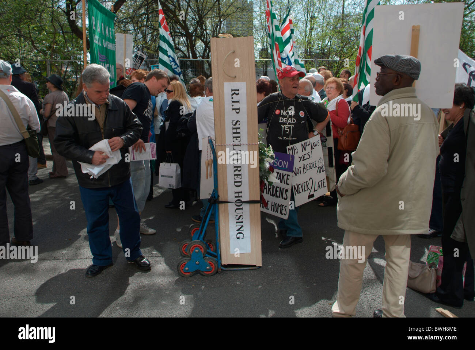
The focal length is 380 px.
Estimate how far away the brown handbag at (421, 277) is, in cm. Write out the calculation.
Endpoints: (421, 263), (421, 293)
Actual span ~ 26.7 cm
Apparent span = 293 - 263 = 30 px
Depth = focal length * actual span / apparent span = 380 * 26.7 / 30 = 338.2 cm
